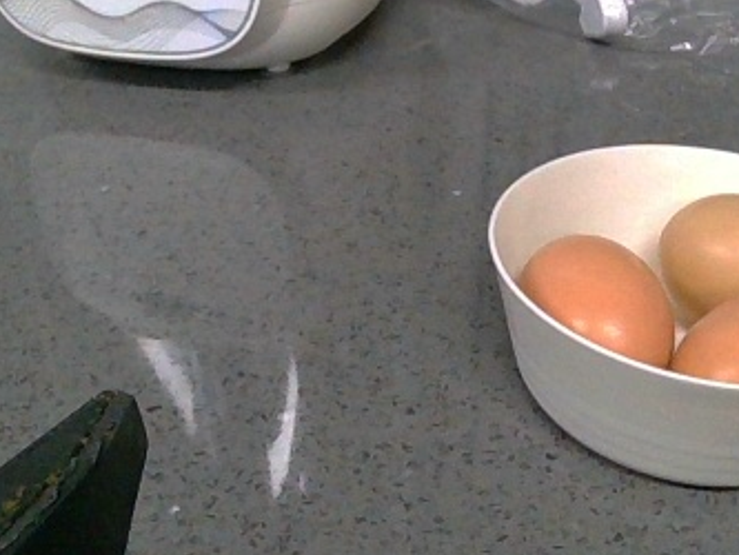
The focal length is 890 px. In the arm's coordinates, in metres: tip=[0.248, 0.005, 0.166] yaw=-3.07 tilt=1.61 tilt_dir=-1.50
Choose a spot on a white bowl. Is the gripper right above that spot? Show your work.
White bowl: at (680, 436)
Spot straight below the gripper: below the image
Gap right in the image ≈ 0.052 m
Gap up in the image ≈ 0.082 m
Image right, in the arm's axes = (cos(yaw), sin(yaw)) = (cos(-3.07), sin(-3.07)) = (-0.997, -0.072)
Image up, in the arm's axes = (-sin(yaw), cos(yaw)) = (0.072, -0.997)
Move = gap right × image right + gap up × image up = 0.052 × (-0.997, -0.072) + 0.082 × (0.072, -0.997) = (-0.046, -0.085) m
Goal = tip + move = (0.248, 0.005) + (-0.046, -0.085) = (0.202, -0.080) m
Distance to move = √((-0.046)² + (-0.085)²) = 0.097 m
Lined up (within 0.02 m)? 0.097 ≥ 0.02, so no
